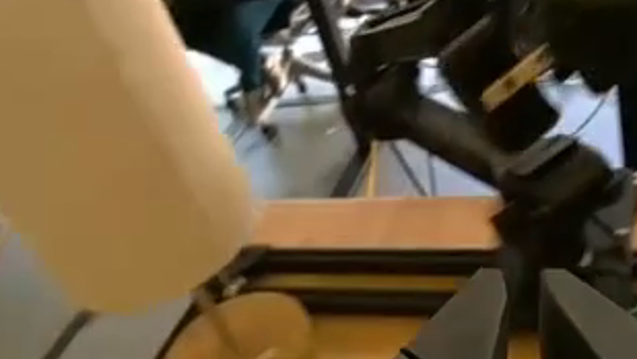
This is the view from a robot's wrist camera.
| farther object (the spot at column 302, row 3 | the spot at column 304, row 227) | the spot at column 302, row 3 |
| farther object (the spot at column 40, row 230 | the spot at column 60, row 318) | the spot at column 60, row 318 |
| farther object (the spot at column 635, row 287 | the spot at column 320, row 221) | the spot at column 320, row 221 |
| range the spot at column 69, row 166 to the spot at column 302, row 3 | 1.905 m |
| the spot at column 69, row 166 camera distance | 0.438 m |
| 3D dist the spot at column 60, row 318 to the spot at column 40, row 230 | 1.961 m |
